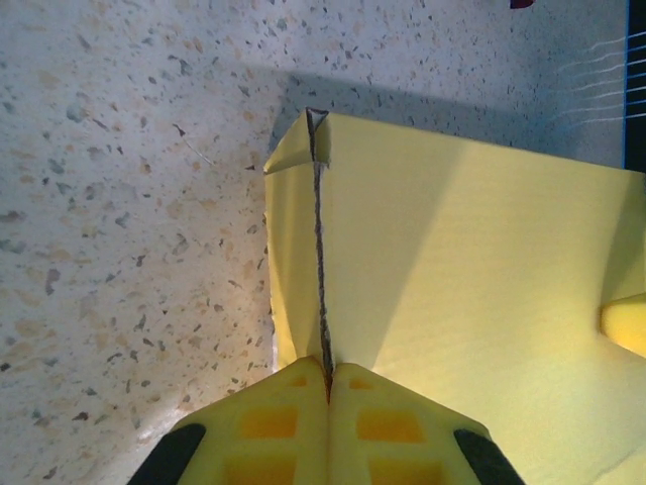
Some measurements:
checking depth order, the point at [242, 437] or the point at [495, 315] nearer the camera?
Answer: point at [242, 437]
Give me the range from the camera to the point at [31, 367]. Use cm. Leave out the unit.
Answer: 7.5
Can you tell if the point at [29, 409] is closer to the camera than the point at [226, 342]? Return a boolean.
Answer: True
